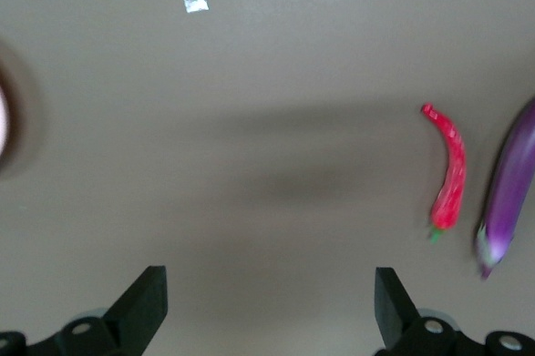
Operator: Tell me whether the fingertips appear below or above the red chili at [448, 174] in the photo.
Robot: below
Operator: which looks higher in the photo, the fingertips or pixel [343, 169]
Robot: pixel [343, 169]
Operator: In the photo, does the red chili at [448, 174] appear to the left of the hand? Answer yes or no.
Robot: no
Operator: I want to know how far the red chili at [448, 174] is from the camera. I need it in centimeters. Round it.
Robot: 43 cm
